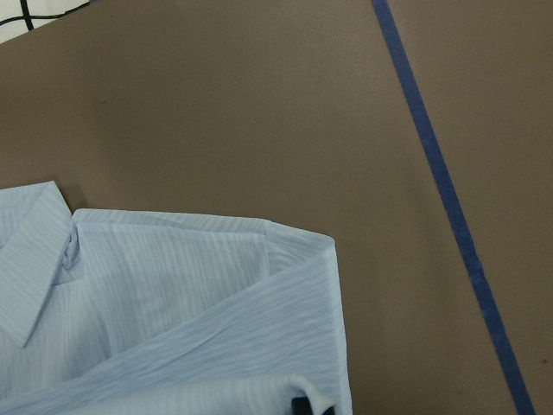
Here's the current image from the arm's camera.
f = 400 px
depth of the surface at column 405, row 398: 26 cm
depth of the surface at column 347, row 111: 28 cm
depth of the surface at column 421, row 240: 27 cm
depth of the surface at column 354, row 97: 28 cm
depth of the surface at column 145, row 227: 29 cm
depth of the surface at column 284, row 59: 29 cm
